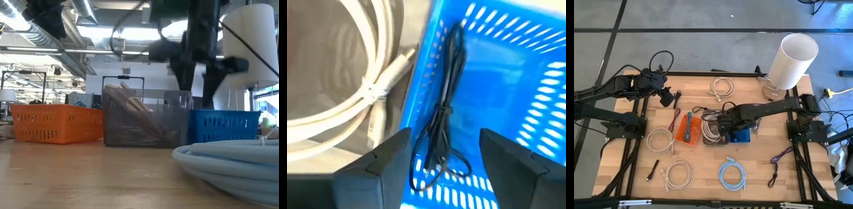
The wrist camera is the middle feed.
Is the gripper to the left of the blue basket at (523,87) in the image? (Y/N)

Y.

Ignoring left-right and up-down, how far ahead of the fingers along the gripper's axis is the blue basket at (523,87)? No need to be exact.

Approx. 7 centimeters.

